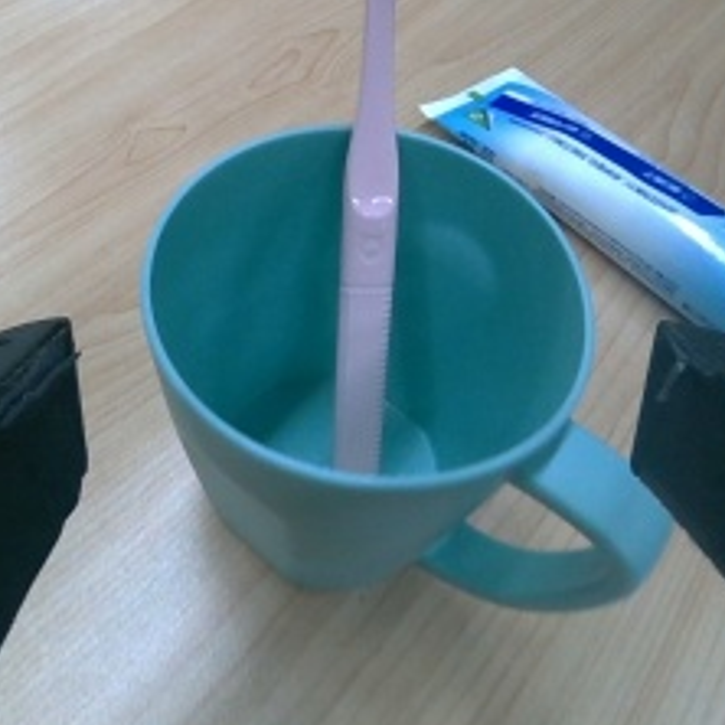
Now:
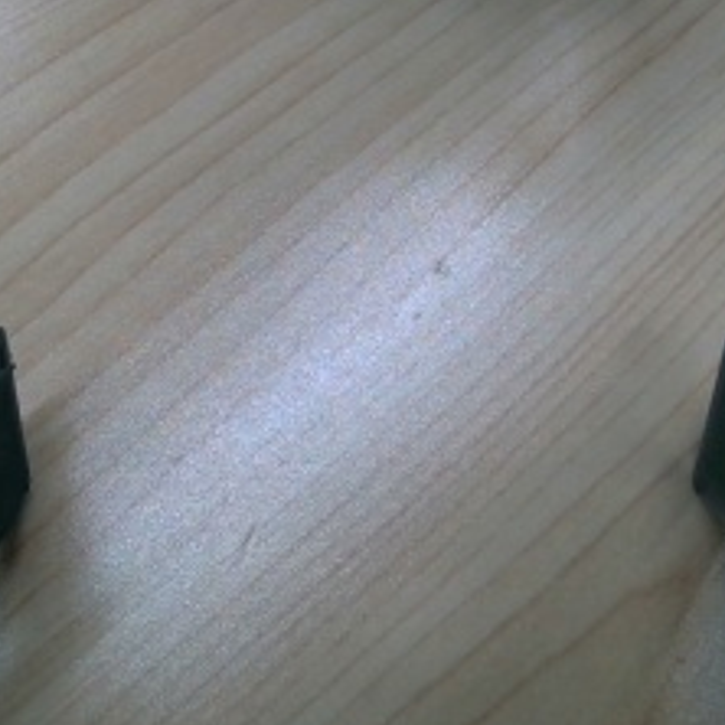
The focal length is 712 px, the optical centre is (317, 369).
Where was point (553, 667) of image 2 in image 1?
out of view
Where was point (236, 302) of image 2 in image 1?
out of view
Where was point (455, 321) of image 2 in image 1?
out of view
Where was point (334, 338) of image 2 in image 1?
out of view
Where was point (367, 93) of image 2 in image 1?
out of view
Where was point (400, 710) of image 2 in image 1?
out of view
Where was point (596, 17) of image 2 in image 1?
[453, 694]
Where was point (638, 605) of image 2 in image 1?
out of view
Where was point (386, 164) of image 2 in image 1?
out of view
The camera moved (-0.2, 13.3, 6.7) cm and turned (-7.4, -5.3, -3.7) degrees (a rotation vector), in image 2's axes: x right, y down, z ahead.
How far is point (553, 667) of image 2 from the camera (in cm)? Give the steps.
In image 1: out of view, so can't triangulate
Depth by eye ≈ 8.9 cm
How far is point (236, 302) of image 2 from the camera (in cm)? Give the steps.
In image 1: out of view, so can't triangulate
Depth by eye ≈ 10.8 cm
